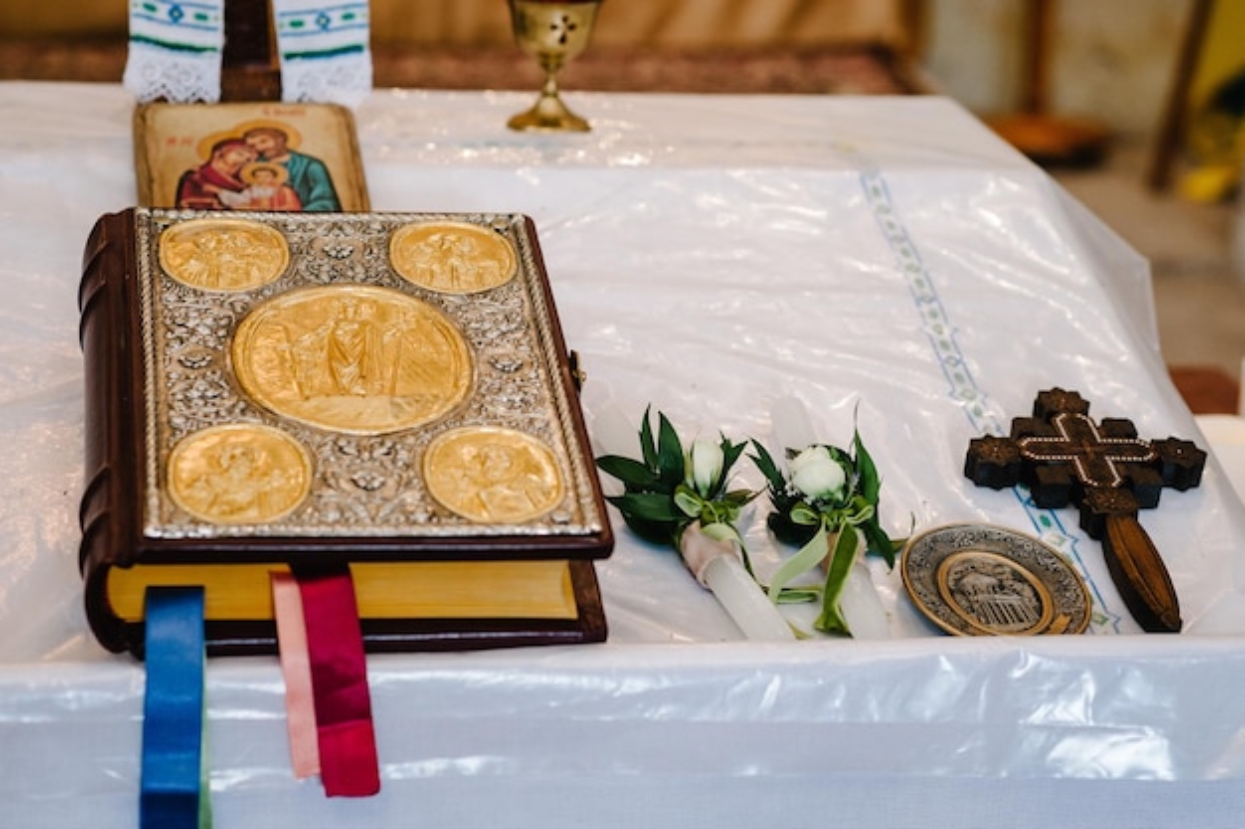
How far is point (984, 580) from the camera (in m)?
1.173
